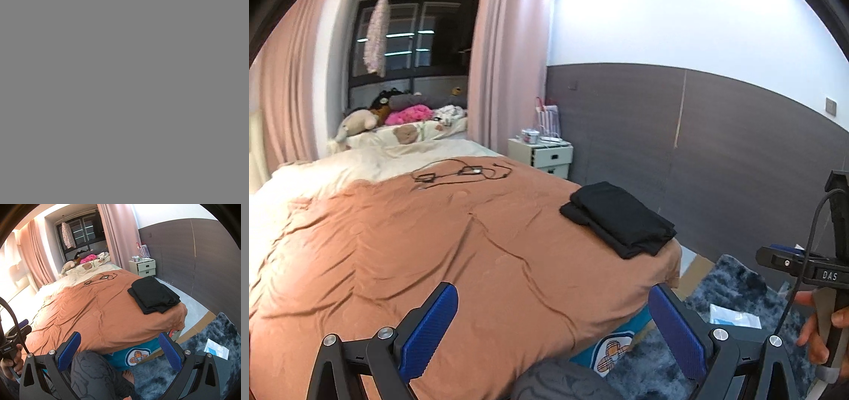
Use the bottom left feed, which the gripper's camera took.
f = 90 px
Which is nearer to the camera, would you say: the point at (190, 318) or the point at (66, 334)? The point at (66, 334)
Where along the depth axis is the point at (173, 306), counting from the camera? 45.3 cm
Kindly provide the distance between the point at (45, 335) and the point at (131, 301). 58.7 cm
Range to the point at (131, 301)? 53.2 cm
what is distance of the point at (125, 306) to the camera 50.0 cm
What is the distance between the point at (173, 306) and the point at (190, 318), measured point to point? 60.3 cm
What depth would a depth sensor at the camera report for the point at (161, 380)? 42.6 cm
depth of the point at (45, 335) 45.6 cm
